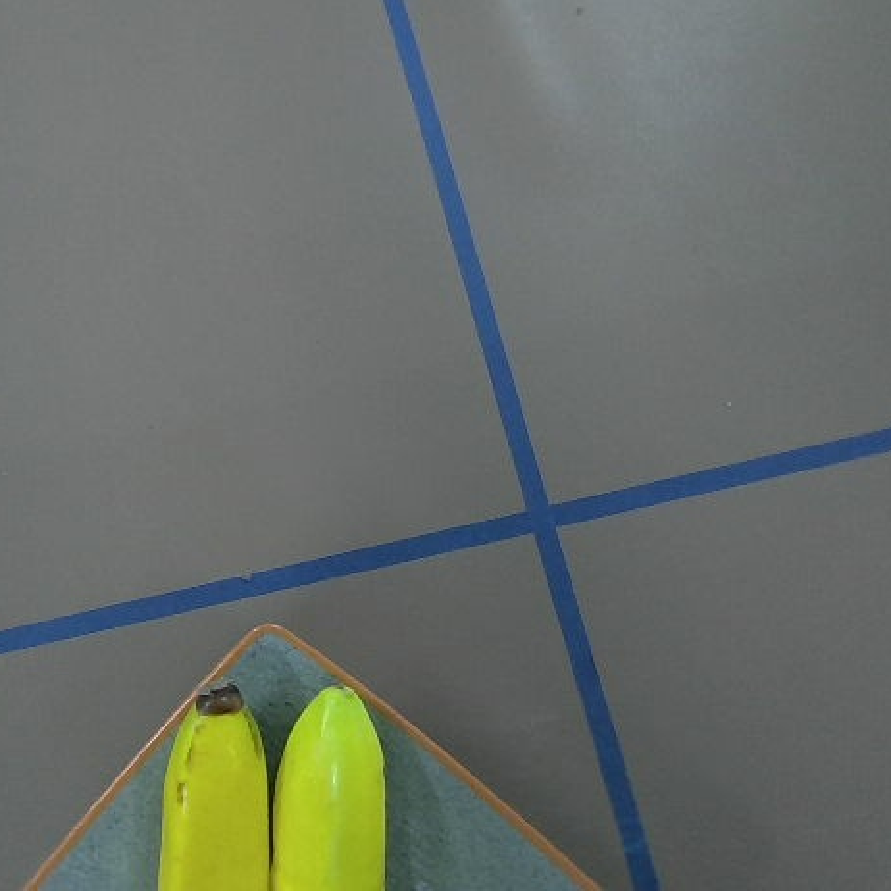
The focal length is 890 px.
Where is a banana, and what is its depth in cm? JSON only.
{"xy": [214, 803], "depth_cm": 30.4}
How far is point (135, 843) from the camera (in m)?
0.33
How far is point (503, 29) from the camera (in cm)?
46.1
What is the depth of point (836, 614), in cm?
38.5
